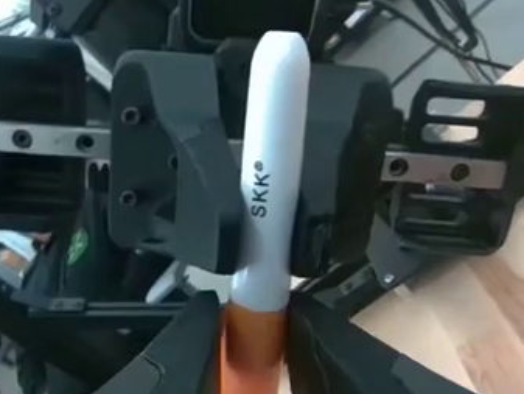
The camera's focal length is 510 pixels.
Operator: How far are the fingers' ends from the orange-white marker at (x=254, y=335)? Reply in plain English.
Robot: roughly 0.012 m
